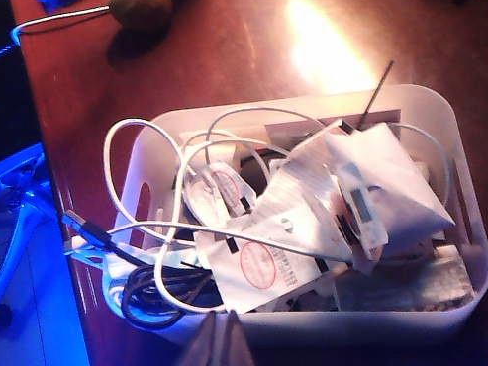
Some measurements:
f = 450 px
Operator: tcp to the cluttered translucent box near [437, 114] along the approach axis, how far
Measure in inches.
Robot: about 8.2in
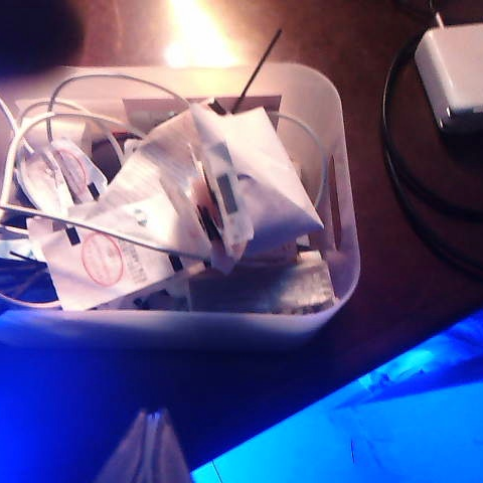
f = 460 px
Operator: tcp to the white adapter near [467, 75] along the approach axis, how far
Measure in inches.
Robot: about 11.1in
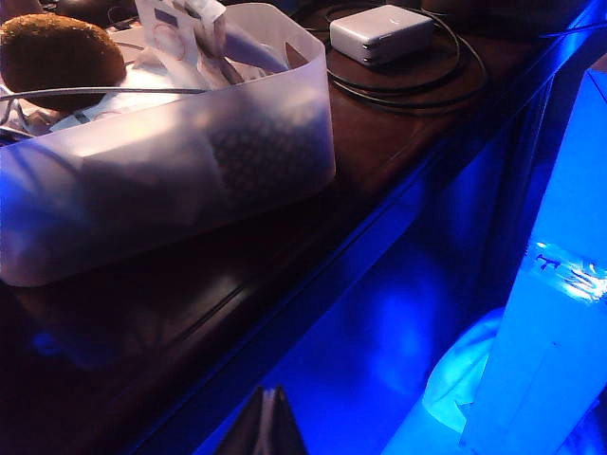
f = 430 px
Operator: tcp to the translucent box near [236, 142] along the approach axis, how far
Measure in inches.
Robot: about 6.5in
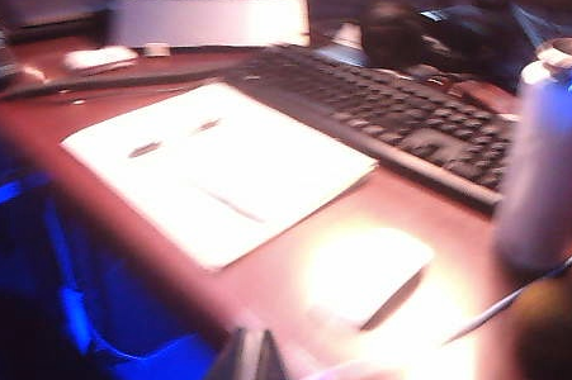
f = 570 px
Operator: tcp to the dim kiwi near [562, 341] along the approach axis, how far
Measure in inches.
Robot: about 8.3in
